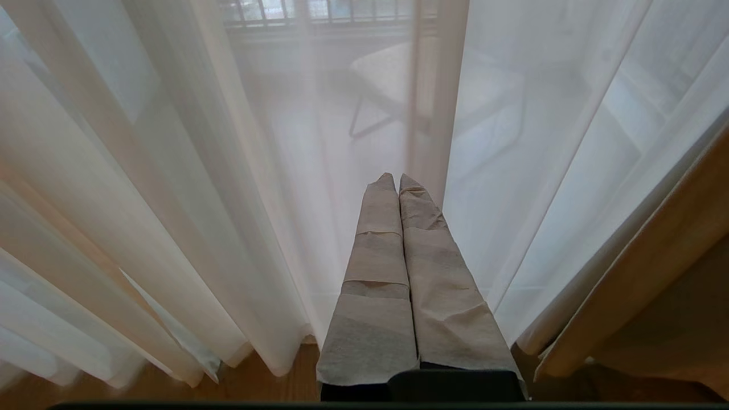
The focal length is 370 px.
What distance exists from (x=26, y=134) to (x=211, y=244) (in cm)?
30.4

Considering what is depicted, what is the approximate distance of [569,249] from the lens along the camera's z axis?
737mm

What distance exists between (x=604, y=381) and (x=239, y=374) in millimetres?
1047

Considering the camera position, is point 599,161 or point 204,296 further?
point 204,296

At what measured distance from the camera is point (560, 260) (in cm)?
76.6

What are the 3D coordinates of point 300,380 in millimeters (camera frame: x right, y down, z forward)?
(-192, 498, 1082)

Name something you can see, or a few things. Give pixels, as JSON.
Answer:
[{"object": "chair", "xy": [393, 85]}]

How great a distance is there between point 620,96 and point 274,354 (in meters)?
0.954

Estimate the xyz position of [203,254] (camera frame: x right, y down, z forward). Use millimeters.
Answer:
(-298, 81, 675)

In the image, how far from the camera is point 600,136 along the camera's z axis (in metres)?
0.555

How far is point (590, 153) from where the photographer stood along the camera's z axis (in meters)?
0.576

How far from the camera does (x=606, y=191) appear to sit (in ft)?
2.056

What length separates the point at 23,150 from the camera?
0.467 metres

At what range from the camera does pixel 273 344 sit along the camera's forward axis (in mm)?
977

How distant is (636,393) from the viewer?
1.007 meters

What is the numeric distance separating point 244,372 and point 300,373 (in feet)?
0.555
